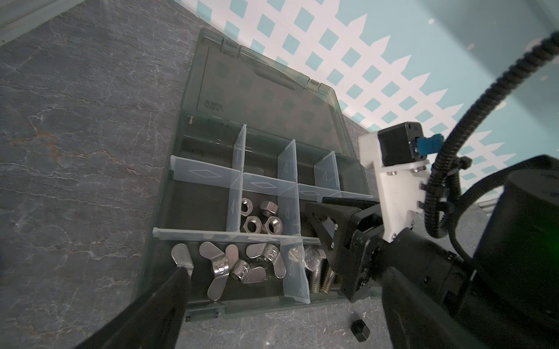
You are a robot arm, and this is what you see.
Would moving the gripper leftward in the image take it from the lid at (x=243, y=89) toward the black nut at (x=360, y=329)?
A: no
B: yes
A
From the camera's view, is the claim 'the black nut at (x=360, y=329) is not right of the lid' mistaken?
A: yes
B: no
A
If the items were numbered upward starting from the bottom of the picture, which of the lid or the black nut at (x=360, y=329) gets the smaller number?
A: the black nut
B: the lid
A
